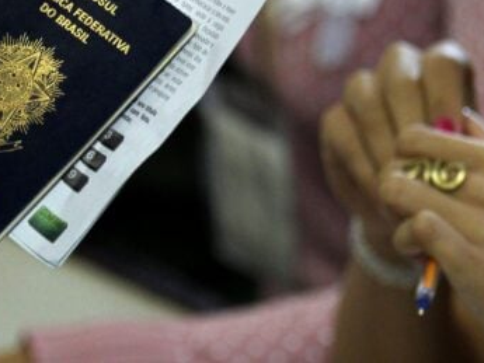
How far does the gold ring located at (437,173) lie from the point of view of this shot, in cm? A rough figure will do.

100

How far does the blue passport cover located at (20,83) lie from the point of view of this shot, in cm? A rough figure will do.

81

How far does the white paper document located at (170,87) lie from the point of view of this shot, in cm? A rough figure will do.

81

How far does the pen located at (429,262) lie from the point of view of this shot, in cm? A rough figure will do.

99

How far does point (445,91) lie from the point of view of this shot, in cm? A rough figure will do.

106

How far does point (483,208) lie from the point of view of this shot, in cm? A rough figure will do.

98

